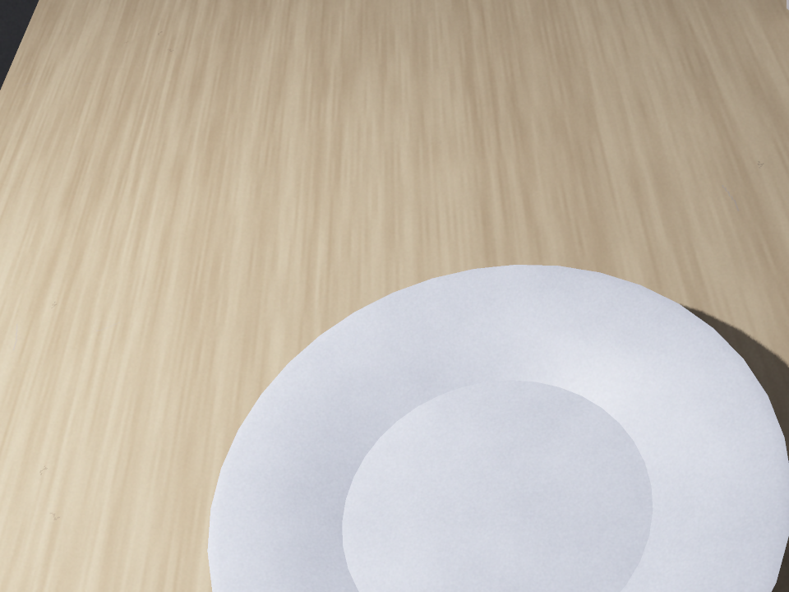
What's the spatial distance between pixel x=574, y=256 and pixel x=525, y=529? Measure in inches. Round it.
4 inches.
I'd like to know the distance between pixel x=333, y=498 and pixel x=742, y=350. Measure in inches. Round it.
5 inches.
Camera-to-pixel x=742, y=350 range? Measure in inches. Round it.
11 inches.
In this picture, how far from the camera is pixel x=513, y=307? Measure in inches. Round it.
12 inches.
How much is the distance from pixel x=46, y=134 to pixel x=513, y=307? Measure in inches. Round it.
10 inches.
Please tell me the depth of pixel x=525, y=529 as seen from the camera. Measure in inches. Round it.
10 inches.
